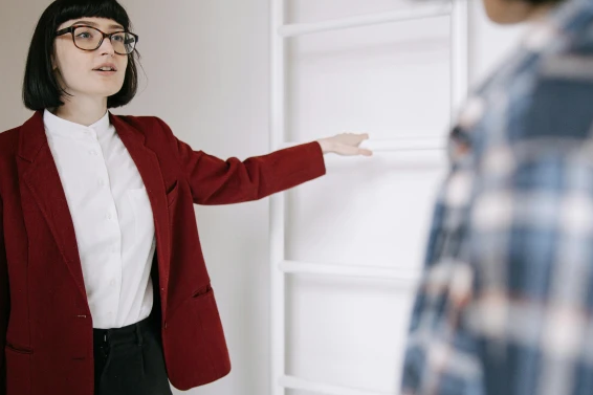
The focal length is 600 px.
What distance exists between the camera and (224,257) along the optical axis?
1897mm

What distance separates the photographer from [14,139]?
1.40 metres

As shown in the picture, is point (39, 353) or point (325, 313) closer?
point (39, 353)

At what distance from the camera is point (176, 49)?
1.97 m

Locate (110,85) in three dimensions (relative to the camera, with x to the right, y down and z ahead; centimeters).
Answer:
(-44, -26, 143)

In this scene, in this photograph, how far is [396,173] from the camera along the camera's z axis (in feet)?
5.09

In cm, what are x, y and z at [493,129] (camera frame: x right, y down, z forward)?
(14, -5, 44)

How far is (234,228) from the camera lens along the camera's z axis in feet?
6.16

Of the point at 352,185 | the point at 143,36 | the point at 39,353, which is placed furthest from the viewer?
the point at 143,36

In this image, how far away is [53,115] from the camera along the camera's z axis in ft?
4.71

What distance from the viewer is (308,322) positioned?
1722mm

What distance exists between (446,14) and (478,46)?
4.7 inches

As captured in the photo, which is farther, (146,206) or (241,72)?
(241,72)

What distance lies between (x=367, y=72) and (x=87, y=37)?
0.70 m

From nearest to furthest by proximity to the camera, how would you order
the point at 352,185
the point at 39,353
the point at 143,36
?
the point at 39,353, the point at 352,185, the point at 143,36

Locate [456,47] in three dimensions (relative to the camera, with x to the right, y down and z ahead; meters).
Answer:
(0.35, -0.33, 1.34)

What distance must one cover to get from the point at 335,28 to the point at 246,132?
461mm

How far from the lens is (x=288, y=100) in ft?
5.72

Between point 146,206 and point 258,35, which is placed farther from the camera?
point 258,35

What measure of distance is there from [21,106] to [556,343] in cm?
247

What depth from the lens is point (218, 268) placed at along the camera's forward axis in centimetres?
191

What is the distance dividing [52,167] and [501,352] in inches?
45.9

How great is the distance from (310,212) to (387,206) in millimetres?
245
